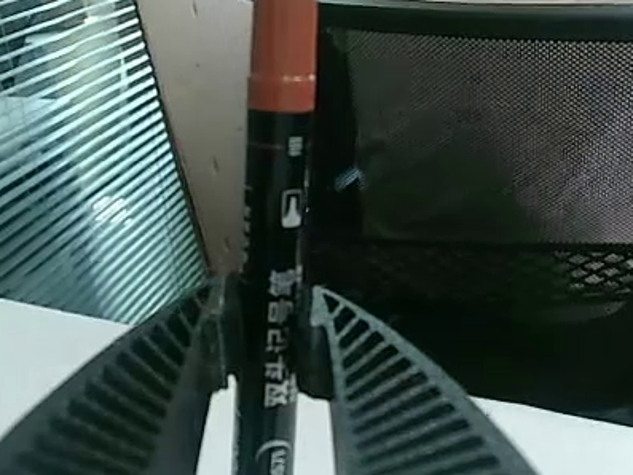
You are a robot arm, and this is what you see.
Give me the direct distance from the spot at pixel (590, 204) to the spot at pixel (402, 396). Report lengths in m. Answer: Around 0.645 m.
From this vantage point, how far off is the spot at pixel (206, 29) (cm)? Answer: That's 107.8 cm.
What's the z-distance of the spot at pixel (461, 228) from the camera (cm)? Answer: 73.9 cm or so.
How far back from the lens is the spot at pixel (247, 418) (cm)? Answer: 14.6 cm.
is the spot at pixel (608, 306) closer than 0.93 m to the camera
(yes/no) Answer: Yes
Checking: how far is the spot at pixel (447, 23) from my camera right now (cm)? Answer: 55.7 cm.
